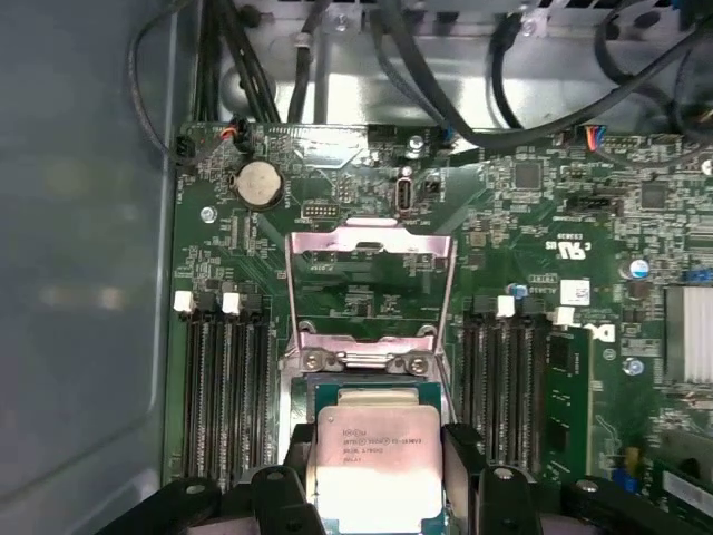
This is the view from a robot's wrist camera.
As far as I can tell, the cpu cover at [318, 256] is 0.203 m from the camera.
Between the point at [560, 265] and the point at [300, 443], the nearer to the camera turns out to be the point at [300, 443].
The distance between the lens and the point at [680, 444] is 0.166 m.
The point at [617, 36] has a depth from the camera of 0.220 m.
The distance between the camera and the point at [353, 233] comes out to 0.192 m.
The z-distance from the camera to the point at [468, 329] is 0.198 m.
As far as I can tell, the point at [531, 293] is 0.200 m from the camera.
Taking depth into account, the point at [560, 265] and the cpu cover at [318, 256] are 0.111 m apart.
